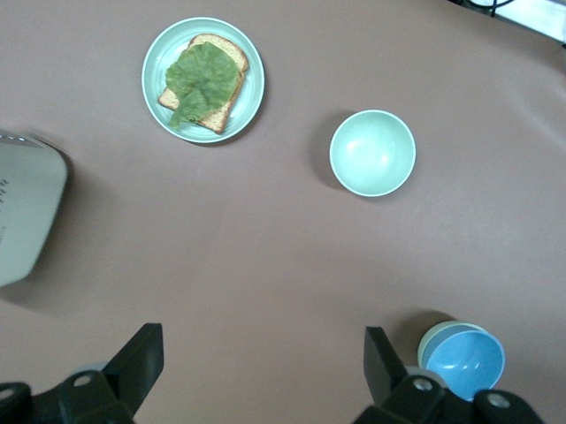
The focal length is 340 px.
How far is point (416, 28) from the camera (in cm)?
57.0
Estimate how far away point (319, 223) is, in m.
0.60
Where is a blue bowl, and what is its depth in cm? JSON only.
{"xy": [463, 363], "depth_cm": 60.6}
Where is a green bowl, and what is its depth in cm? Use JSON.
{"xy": [430, 340], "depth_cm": 56.6}
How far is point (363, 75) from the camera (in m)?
0.58
